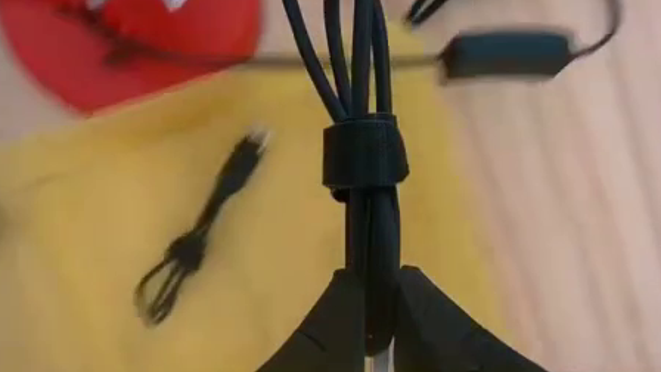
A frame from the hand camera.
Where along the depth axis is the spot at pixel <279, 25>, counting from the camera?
28.6 cm.
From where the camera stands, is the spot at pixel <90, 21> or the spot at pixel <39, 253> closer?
The spot at pixel <90, 21>.
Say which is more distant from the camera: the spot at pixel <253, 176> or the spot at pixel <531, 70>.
The spot at pixel <253, 176>.
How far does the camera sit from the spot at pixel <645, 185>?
29.9 cm.
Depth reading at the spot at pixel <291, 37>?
28.6 cm.
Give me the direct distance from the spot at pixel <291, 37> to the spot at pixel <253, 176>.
8.5 cm.
